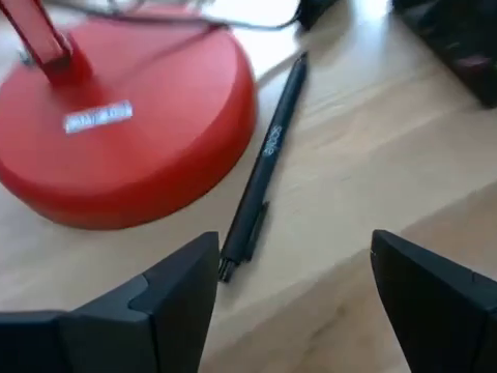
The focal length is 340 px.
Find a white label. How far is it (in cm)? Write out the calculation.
Pixel: (104, 115)
Opposite edges: (64, 125), (132, 108)
Apparent span = sqrt((132 - 64)^2 + (125 - 108)^2) = 70 px
Actual span ≈ 3.4 cm
Depth = focal length * actual span / apparent span = 340 * 3.4 / 70 = 16.5 cm
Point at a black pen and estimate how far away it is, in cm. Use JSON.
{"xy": [239, 245], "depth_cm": 14.7}
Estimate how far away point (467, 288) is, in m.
0.068
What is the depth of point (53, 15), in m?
0.265
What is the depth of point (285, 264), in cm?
14.8
